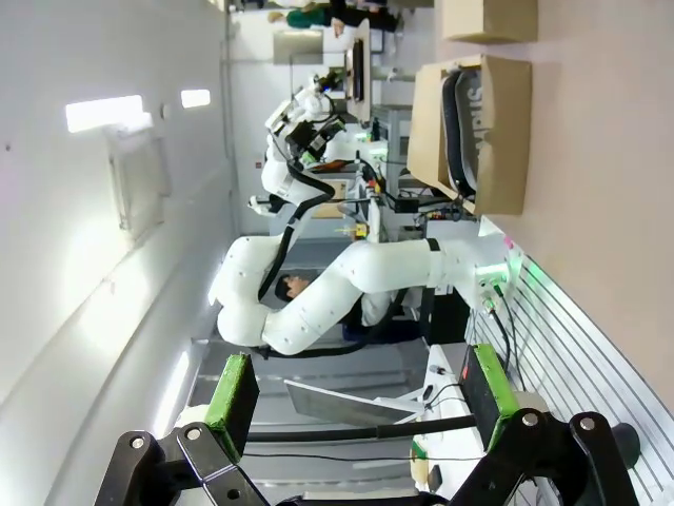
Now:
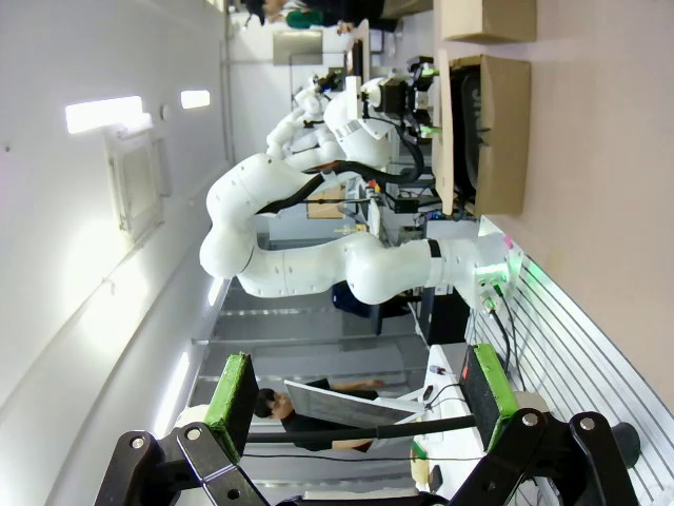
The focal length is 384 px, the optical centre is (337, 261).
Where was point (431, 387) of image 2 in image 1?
[431, 387]
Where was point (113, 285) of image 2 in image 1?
[112, 284]
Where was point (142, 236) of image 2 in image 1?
[142, 235]
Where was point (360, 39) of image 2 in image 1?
[361, 39]
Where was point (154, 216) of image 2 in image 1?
[154, 215]
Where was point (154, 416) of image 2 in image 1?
[154, 416]
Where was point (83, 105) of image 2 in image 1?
[83, 104]
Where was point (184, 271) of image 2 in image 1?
[184, 271]
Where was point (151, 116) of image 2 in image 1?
[151, 115]
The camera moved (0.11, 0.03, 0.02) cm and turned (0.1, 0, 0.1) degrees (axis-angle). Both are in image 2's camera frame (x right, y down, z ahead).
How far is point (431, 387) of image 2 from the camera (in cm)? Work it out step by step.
Same point in image 1: (431, 387)
Lens distortion: too large to triangulate
Depth by eye ≈ 110.4 cm
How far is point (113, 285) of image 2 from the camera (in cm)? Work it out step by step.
Same point in image 1: (112, 284)
Lens distortion: too large to triangulate
Depth by eye ≈ 229.0 cm
